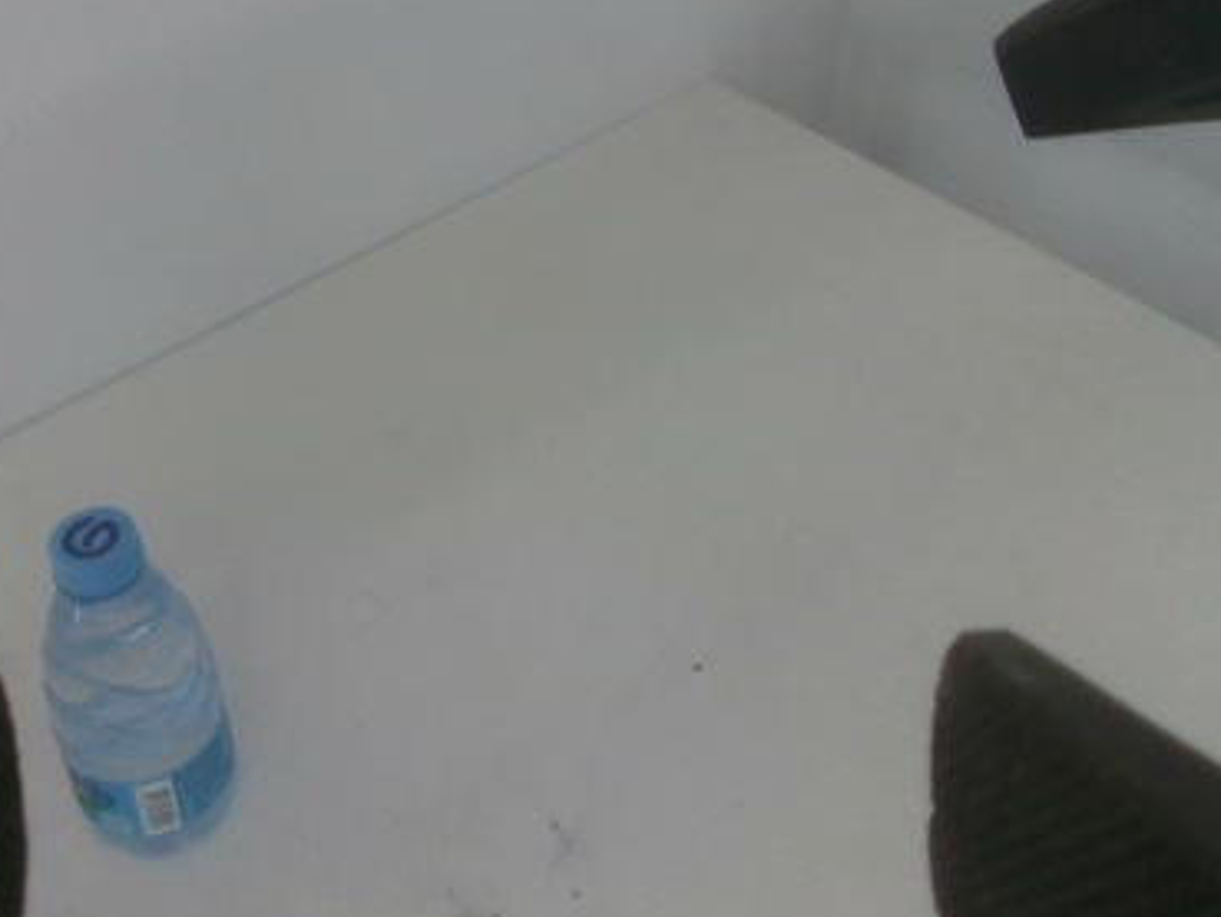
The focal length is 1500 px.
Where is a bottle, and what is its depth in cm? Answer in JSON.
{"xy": [140, 723], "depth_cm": 54.0}
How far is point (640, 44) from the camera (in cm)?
97.2
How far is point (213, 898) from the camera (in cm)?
59.3
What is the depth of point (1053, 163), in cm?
101.7
